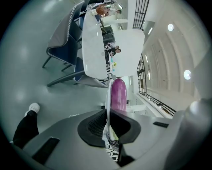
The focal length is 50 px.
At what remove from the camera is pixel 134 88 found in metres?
4.653

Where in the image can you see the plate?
(108, 96)

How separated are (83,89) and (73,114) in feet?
2.284

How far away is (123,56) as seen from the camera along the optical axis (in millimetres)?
3256

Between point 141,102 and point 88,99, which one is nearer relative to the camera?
point 88,99

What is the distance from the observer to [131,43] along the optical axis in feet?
9.837

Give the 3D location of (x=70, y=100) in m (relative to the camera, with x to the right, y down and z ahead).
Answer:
(-0.766, 0.338, 0.907)

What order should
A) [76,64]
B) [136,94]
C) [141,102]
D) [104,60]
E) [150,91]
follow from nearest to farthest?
[76,64] < [104,60] < [141,102] < [136,94] < [150,91]

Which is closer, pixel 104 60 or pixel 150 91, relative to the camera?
pixel 104 60

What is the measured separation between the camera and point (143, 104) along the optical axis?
275.5 cm

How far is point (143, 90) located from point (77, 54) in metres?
6.253

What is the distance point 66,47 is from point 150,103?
3865 millimetres

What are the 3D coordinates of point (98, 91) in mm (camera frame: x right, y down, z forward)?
(-392, 315, 2356)

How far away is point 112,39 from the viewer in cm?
263.0

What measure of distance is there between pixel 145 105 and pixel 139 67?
4370 millimetres

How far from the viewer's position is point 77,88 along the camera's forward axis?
1158 millimetres

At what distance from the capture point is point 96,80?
19.45 inches

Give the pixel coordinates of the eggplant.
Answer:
[118, 94]

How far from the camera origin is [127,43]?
3054 millimetres
